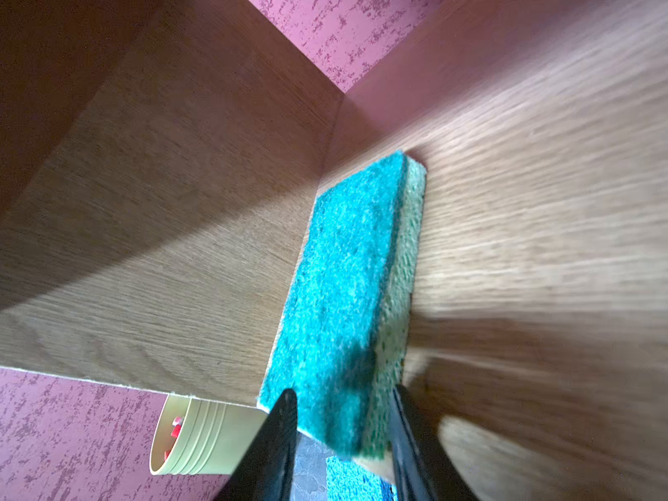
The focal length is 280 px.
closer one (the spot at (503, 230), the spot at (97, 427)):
The spot at (503, 230).
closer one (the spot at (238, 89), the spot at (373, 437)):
The spot at (373, 437).
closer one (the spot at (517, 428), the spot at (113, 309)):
The spot at (517, 428).
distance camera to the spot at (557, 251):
7.9 centimeters.
